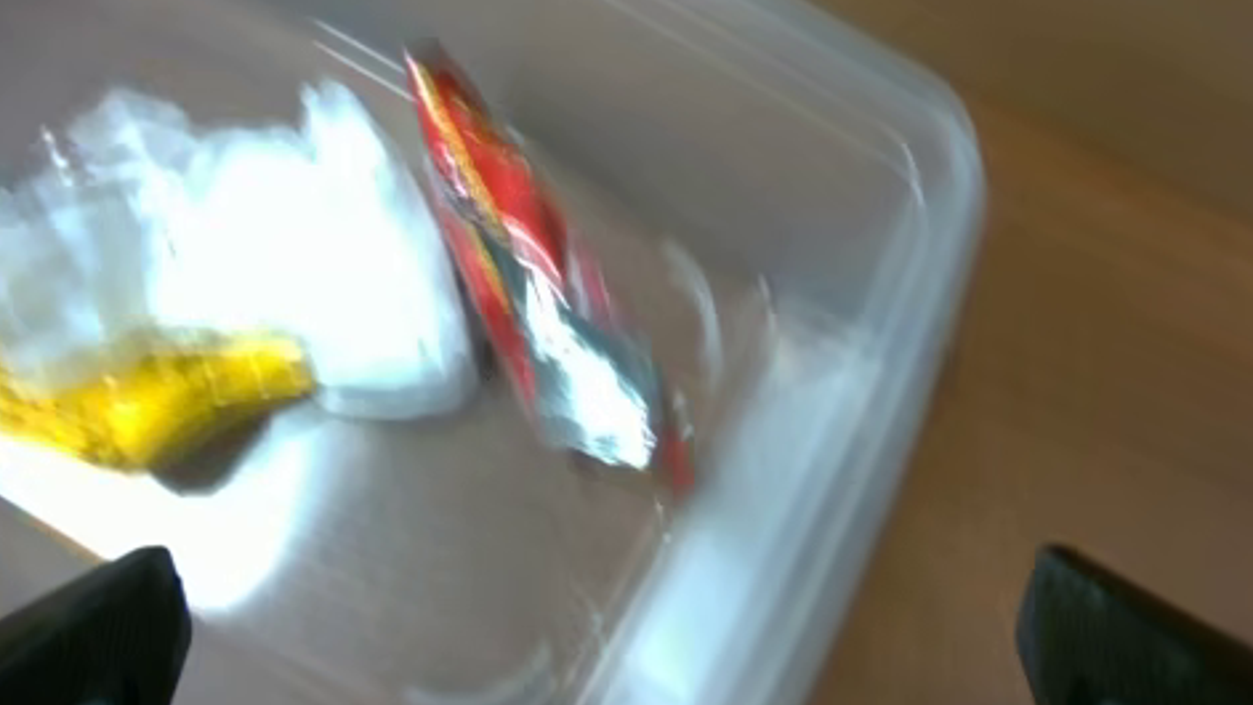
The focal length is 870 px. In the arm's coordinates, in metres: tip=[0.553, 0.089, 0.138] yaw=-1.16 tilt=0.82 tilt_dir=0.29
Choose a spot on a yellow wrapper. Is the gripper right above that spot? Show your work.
Yellow wrapper: at (139, 416)
Where the gripper would land: (536, 598)
Error right in the picture: about -0.102 m
Error up in the picture: about 0.041 m
Picture right, in the arm's axes = (cos(yaw), sin(yaw)) = (cos(-1.16), sin(-1.16)) = (0.399, -0.917)
Picture up, in the arm's axes = (-sin(yaw), cos(yaw)) = (0.917, 0.399)
Move = error right * picture right + error up * picture up = -0.102 * (0.399, -0.917) + 0.041 * (0.917, 0.399) = (-0.003, 0.110) m
Target = tip + move = (0.553, 0.089) + (-0.003, 0.110) = (0.550, 0.199) m
Distance to move = sqrt((-0.003)^2 + 0.110^2) = 0.110 m
Lined up (within 0.02 m)? 0.110 >= 0.02, so no
